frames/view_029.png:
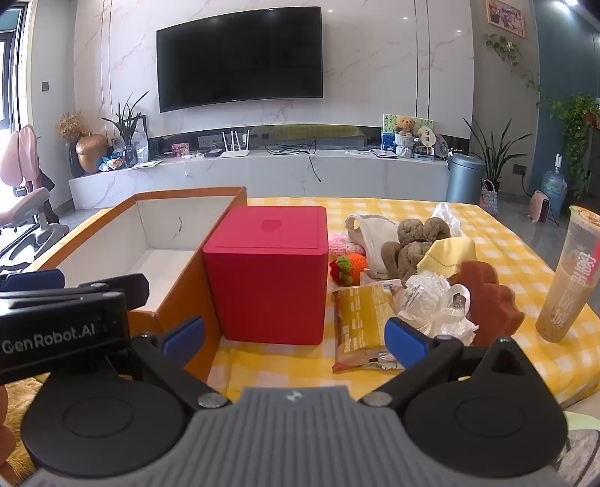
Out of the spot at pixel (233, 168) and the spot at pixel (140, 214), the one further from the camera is the spot at pixel (233, 168).
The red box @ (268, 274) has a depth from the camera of 9.7 in.
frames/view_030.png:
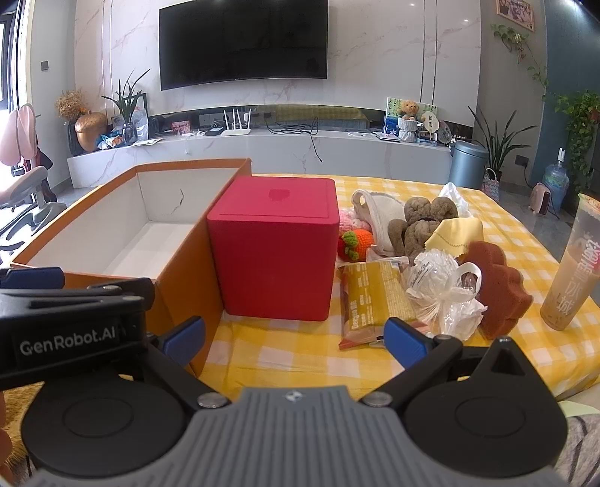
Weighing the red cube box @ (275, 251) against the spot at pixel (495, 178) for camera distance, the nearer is the red cube box @ (275, 251).
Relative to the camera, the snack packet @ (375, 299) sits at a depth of 10.2 in.
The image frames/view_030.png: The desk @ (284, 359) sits 9.5 in from the camera.
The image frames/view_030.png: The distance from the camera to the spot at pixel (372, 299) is 10.2 in.
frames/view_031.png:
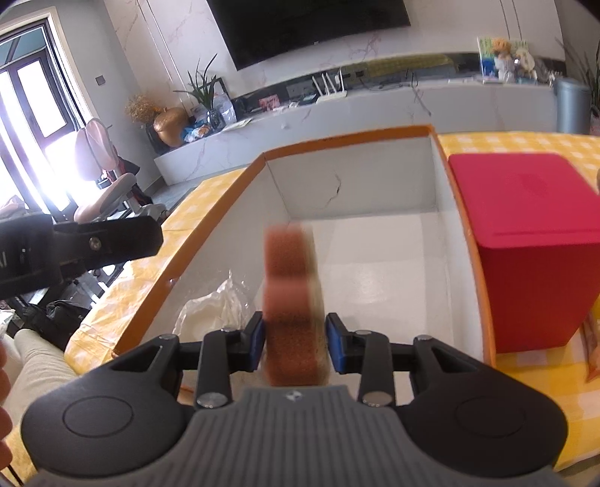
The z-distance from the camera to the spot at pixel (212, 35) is 58.6 in.
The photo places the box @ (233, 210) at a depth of 10.8 in.
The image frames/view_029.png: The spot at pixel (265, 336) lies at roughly 11.3 in from the camera.
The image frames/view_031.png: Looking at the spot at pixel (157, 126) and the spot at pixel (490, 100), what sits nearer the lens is the spot at pixel (490, 100).
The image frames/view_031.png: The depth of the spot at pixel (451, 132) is 52.6 in.
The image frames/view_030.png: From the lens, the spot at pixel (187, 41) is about 54.9 in away.
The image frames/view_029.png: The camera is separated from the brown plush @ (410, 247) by 14.1 in.
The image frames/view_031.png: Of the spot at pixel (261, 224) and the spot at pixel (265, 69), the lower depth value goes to the spot at pixel (261, 224).
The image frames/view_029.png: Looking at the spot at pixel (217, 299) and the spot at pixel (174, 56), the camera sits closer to the spot at pixel (217, 299).
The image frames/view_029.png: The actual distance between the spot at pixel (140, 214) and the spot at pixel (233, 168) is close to 54.2 in.
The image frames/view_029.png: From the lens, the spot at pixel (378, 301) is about 11.1 in away.
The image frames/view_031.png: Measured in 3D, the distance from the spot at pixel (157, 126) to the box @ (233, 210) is 83.9 in.
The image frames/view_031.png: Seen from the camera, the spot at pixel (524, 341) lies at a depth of 5.8 in.
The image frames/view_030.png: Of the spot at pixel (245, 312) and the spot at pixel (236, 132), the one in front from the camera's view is the spot at pixel (245, 312).
